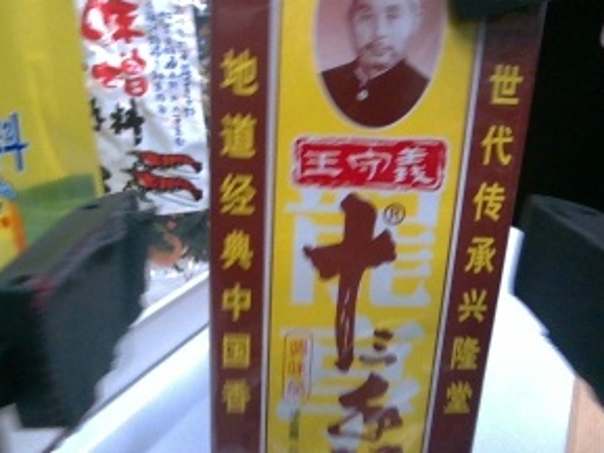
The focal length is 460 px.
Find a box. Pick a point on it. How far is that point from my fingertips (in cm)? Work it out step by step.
Where the fingertips would meet: pixel (327, 233), depth ≈ 11.4 cm
Box: pixel (364, 178), depth ≈ 8.8 cm
Ahead = object depth - fingertip depth = 8.8 - 11.4 = -2.6 cm
Right of the fingertips ≈ 0.5 cm
Down from the fingertips ≈ -1.2 cm
Distance = √(ahead² + right² + down²) = √((-2.6)² + 0.5² + (-1.2)²) = 2.9 cm
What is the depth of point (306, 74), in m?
0.089
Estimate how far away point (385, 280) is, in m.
0.088
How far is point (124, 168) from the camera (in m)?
0.239
